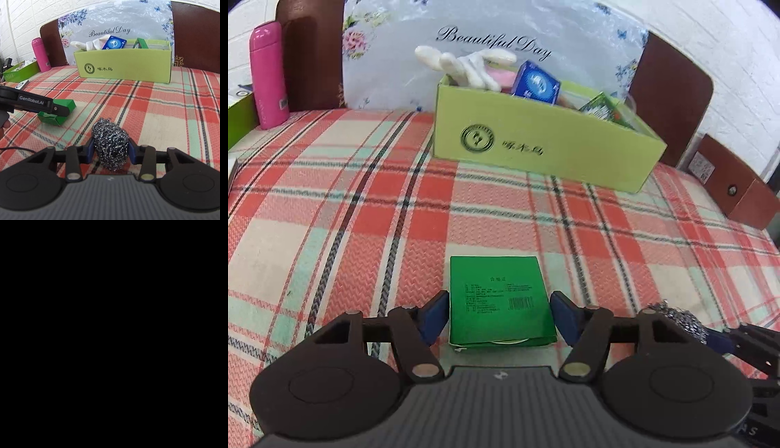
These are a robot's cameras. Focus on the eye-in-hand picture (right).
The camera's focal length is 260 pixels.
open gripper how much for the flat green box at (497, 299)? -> 6 cm
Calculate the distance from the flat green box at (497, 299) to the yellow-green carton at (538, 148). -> 19 cm
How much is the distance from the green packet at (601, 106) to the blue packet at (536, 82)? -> 8 cm
